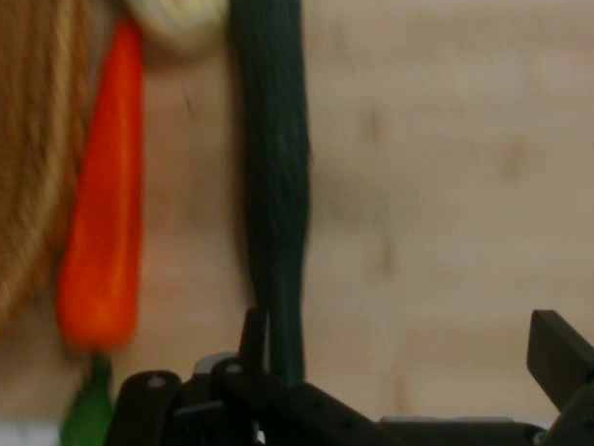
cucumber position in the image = [275, 181]
